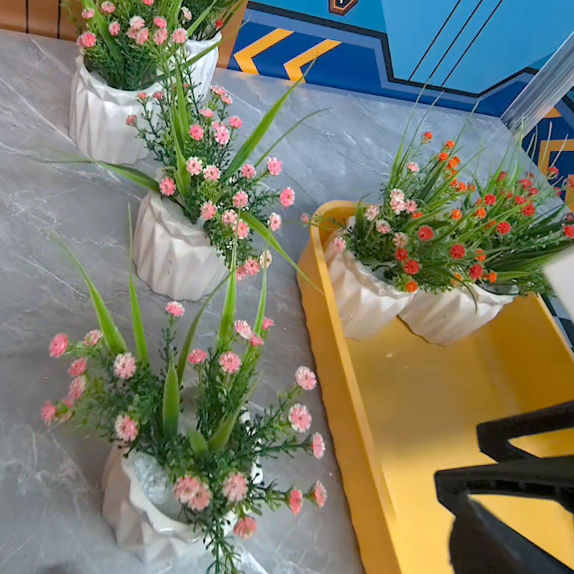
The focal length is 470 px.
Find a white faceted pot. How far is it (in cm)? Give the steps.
Location: (178, 262)
Edges: (137, 219), (209, 291)
Size in pixels = sqrt((209 - 137)^2 + (291 - 219)^2) = 102 px
Actual size: about 8.4 cm
Depth = focal length * actual size / size in pixels = 470 * 8.4 / 102 = 38.7 cm
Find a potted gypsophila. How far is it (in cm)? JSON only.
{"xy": [187, 486], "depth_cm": 21.4}
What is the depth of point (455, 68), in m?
0.80
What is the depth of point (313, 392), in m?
0.41
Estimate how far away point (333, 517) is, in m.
0.35
